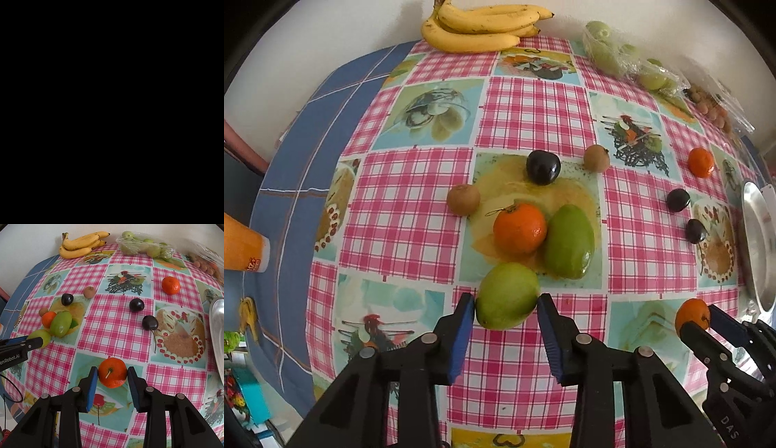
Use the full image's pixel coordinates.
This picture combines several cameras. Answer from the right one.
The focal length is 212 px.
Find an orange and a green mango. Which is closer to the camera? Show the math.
Orange: pixel (520, 227), depth ≈ 13.3 cm
Green mango: pixel (507, 296), depth ≈ 10.8 cm
Depths: 10.8 < 13.3
Answer: green mango
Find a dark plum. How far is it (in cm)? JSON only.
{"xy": [542, 167], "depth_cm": 15.7}
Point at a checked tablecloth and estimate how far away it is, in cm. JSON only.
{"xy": [410, 192], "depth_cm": 17.4}
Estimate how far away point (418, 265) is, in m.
0.158
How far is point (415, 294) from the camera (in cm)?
15.3
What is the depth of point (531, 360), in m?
0.142
